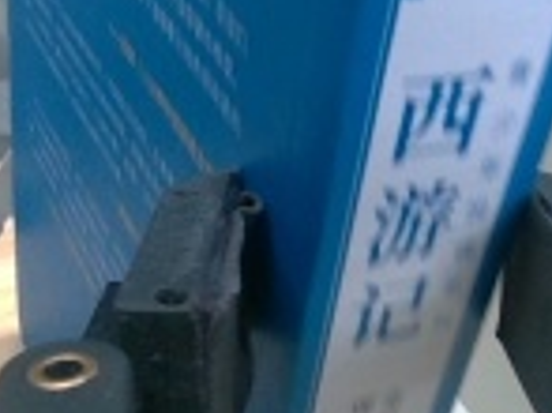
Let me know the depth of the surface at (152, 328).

7.1 cm

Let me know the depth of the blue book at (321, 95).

7.6 cm

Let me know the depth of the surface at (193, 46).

10.3 cm

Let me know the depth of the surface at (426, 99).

7.7 cm

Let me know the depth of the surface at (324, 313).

8.6 cm

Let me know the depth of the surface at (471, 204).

8.7 cm

